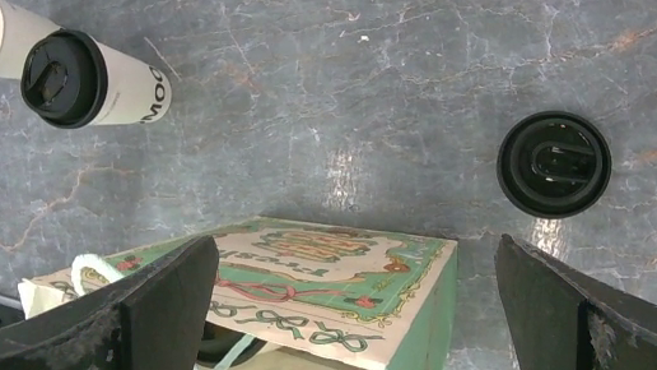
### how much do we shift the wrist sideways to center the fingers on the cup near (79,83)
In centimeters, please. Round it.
Approximately 24 centimeters to the left.

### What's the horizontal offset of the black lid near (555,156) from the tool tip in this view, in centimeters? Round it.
Close to 16 centimeters to the right.

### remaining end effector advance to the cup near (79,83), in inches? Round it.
Close to 10 inches.

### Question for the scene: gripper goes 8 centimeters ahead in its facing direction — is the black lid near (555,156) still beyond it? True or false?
True.

